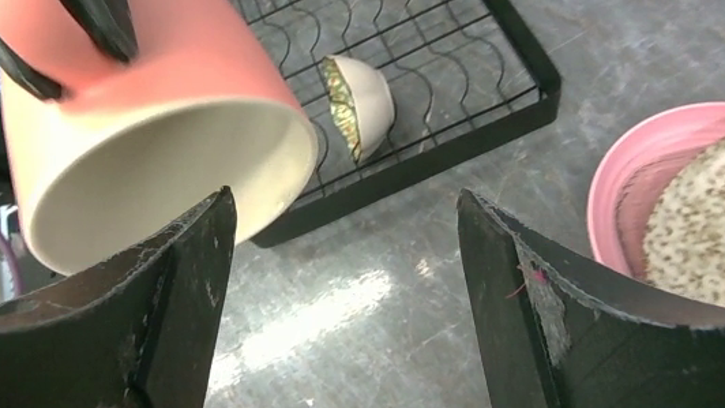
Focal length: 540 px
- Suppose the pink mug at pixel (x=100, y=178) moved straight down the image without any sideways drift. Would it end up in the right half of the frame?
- No
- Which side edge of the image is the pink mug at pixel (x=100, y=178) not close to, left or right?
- Right
